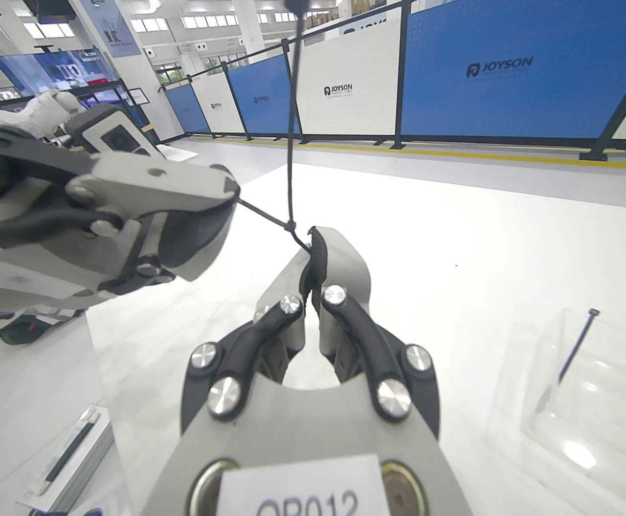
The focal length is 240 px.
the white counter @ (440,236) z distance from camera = 0.33 metres.
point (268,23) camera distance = 4.17 metres.
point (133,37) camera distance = 3.60 metres.
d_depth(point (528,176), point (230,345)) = 1.43 metres.
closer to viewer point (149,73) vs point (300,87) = Point (300,87).
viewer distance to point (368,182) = 0.50 metres.
